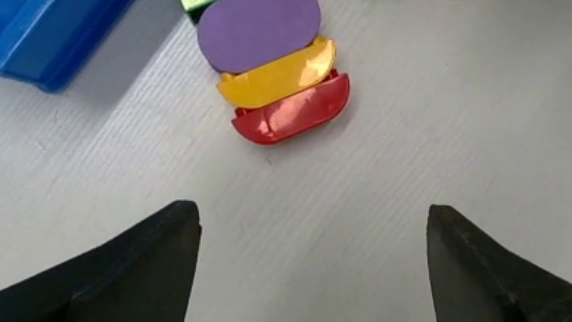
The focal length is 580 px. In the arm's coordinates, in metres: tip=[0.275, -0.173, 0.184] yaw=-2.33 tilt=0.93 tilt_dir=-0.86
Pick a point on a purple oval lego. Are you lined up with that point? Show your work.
Purple oval lego: at (269, 21)
Where the gripper would land if it went straight down: (284, 193)
Error right in the image: about -0.009 m
Error up in the image: about 0.088 m
Image right, in the arm's axes = (cos(yaw), sin(yaw)) = (cos(-2.33), sin(-2.33)) = (-0.688, -0.725)
Image up, in the arm's axes = (-sin(yaw), cos(yaw)) = (0.725, -0.688)
Move = error right * image right + error up * image up = -0.009 * (-0.688, -0.725) + 0.088 * (0.725, -0.688) = (0.070, -0.054) m
Target = tip + move = (0.275, -0.173) + (0.070, -0.054) = (0.345, -0.227) m
Distance to move = sqrt(0.070^2 + (-0.054)^2) = 0.088 m
Lined up (within 0.02 m)? 0.088 >= 0.02, so no
